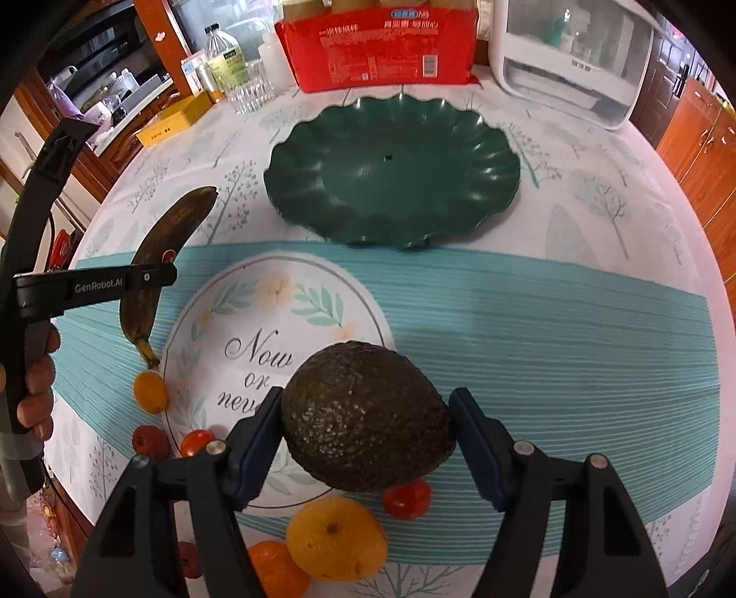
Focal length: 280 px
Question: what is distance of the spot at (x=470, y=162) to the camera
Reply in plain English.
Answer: Its depth is about 225 mm.

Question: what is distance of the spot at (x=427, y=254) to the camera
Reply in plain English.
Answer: Its depth is about 204 mm.

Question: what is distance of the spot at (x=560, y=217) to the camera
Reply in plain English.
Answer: Its depth is about 203 mm.

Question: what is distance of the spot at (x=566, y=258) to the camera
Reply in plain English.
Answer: Its depth is about 189 mm.

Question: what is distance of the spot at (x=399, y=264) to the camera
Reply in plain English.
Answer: Its depth is about 203 mm.

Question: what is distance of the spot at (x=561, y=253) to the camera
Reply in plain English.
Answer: Its depth is about 191 mm.

